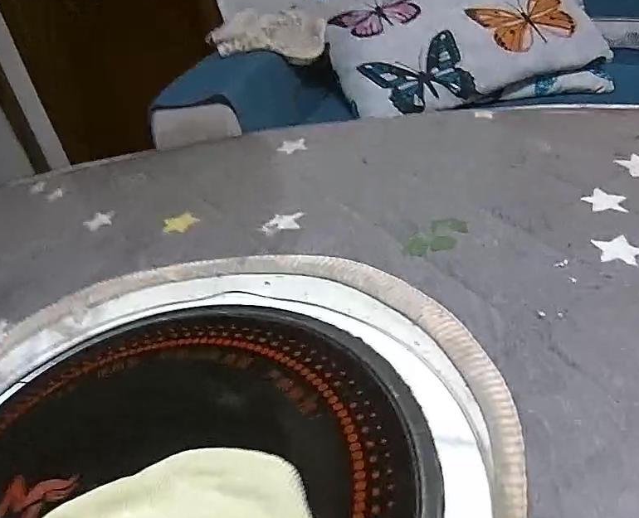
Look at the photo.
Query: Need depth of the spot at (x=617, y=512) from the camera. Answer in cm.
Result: Its depth is about 15.3 cm.
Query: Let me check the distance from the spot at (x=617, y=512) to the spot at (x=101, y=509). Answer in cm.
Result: roughly 15.1 cm
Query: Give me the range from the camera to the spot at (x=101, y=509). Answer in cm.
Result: I'd say 16.0 cm.
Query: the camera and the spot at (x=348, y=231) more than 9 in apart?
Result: yes
